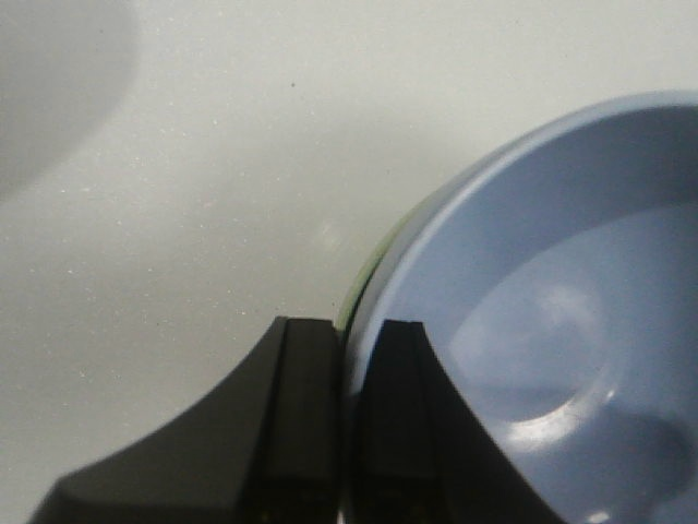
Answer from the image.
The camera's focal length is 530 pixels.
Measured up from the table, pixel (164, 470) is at 4.9 inches.
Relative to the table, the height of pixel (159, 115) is 0.0 inches.
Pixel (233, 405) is 4.3 inches above the table.
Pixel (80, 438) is 0.0 inches above the table.
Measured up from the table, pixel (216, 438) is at 4.6 inches.
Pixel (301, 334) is 3.3 inches above the table.
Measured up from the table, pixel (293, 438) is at 4.5 inches.
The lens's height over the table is 7.5 inches.
